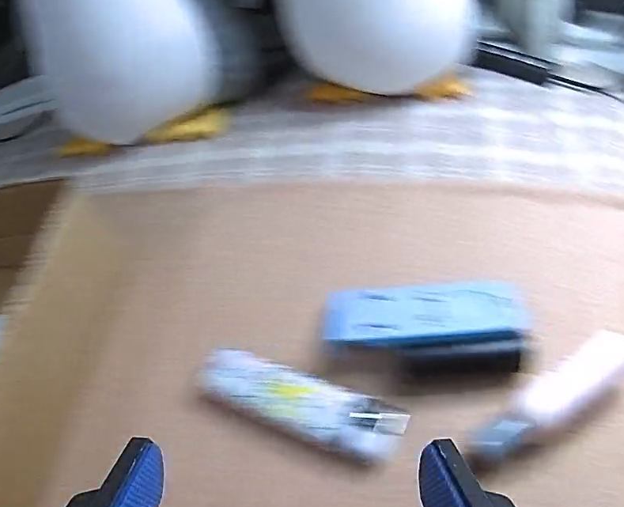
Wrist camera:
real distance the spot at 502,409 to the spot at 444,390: 25 mm.
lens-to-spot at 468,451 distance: 164 mm.
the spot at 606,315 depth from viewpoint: 186 mm.
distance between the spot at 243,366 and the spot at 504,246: 132 mm.
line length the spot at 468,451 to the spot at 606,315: 88 mm.
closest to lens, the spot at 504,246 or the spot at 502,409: The spot at 502,409.
